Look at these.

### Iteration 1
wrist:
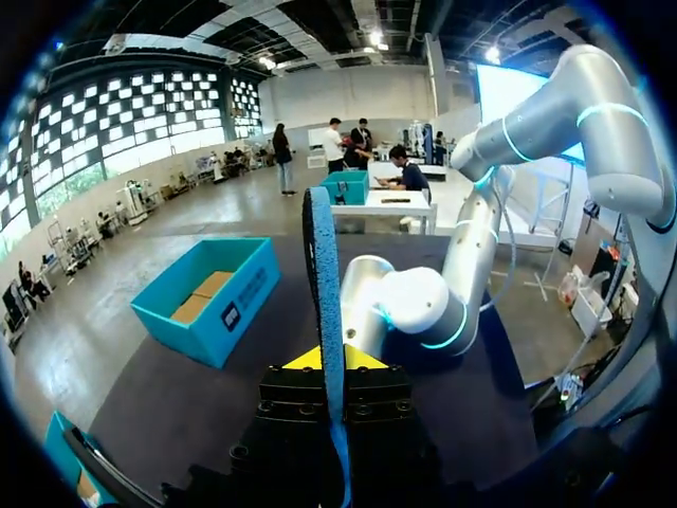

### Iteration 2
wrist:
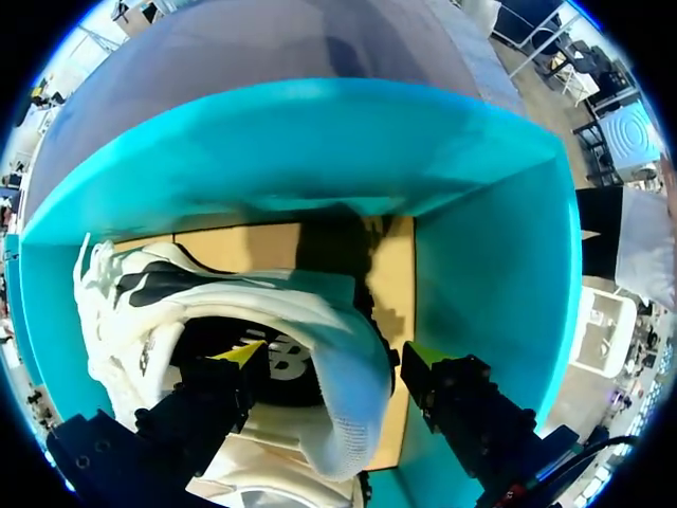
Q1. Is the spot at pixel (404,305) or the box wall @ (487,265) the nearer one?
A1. Looks like the box wall @ (487,265).

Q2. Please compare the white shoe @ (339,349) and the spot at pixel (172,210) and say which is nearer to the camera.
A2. It looks like the white shoe @ (339,349) is nearer.

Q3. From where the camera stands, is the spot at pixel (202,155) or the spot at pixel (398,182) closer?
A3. Going with the spot at pixel (202,155).

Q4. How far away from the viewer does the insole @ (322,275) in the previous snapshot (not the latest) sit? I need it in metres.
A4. 0.071 metres from the camera.

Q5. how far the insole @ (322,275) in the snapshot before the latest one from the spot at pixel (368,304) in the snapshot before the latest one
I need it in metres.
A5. approx 0.283 metres

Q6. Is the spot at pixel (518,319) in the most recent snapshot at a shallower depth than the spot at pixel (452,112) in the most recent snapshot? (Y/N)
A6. N

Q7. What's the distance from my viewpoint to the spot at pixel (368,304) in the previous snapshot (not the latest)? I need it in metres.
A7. It's roughly 0.341 metres from the lens.

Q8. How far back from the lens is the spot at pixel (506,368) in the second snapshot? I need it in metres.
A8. I'd say 0.066 metres.

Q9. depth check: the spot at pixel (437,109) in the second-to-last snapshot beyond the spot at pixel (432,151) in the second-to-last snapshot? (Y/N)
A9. Y

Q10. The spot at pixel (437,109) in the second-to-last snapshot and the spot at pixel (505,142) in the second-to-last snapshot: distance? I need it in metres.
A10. Approximately 7.143 metres.

